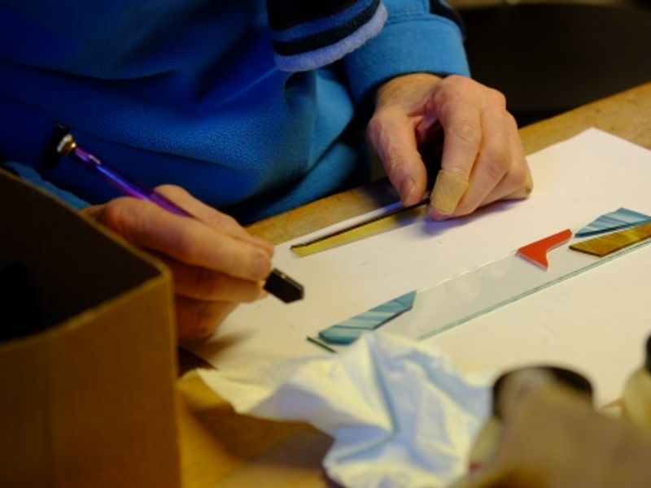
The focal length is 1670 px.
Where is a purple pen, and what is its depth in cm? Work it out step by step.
Location: (148, 193)
Opposite edges: (56, 129), (302, 297)
Span in the image = sqrt((302 - 56)^2 + (297 - 129)^2) = 298 px
Actual span ≈ 17.4 cm
Distance from the camera = focal length * actual span / span in the image = 1670 * 17.4 / 298 = 97.5 cm
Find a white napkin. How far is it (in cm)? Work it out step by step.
Location: (371, 407)
Opposite edges: (199, 372), (477, 429)
Span in the image = sqrt((477 - 199)^2 + (429 - 372)^2) = 284 px
Actual span ≈ 14.7 cm
Distance from the camera = focal length * actual span / span in the image = 1670 * 14.7 / 284 = 86.4 cm
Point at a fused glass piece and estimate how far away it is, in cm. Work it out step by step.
Location: (364, 230)
Opposite edges: (294, 252), (424, 209)
Span in the image = sqrt((424 - 294)^2 + (252 - 209)^2) = 137 px
Actual span ≈ 9.0 cm
Distance from the camera = focal length * actual span / span in the image = 1670 * 9.0 / 137 = 109.7 cm
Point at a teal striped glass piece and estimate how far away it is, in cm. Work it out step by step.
Location: (366, 320)
Opposite edges: (324, 340), (417, 294)
Span in the image = sqrt((417 - 324)^2 + (340 - 294)^2) = 104 px
Actual span ≈ 6.1 cm
Distance from the camera = focal length * actual span / span in the image = 1670 * 6.1 / 104 = 98.0 cm
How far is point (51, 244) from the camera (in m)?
0.85
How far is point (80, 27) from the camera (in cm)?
107.8
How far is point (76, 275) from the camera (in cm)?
83.9
